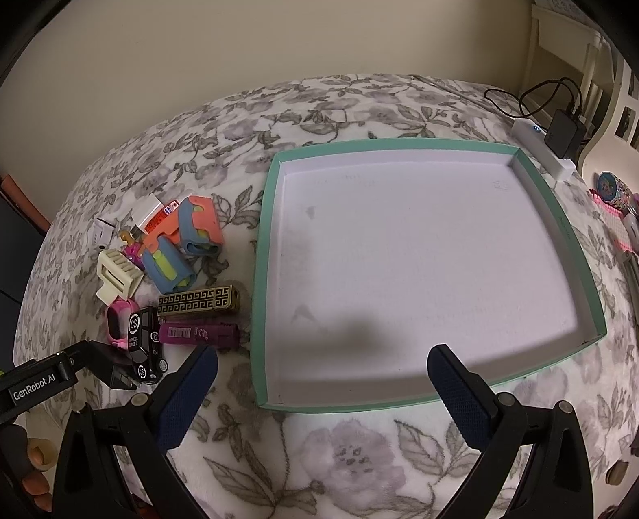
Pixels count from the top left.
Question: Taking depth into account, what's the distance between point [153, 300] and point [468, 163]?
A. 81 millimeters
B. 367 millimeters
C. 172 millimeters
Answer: B. 367 millimeters

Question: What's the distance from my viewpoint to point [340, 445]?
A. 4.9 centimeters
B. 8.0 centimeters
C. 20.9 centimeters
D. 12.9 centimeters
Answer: D. 12.9 centimeters

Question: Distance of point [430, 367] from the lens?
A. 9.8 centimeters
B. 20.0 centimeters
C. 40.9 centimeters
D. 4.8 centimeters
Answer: A. 9.8 centimeters

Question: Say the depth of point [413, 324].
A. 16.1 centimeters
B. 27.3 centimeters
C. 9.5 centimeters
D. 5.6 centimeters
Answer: A. 16.1 centimeters

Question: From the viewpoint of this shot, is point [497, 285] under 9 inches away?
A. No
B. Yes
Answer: B. Yes

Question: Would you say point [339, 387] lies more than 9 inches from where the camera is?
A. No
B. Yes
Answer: A. No

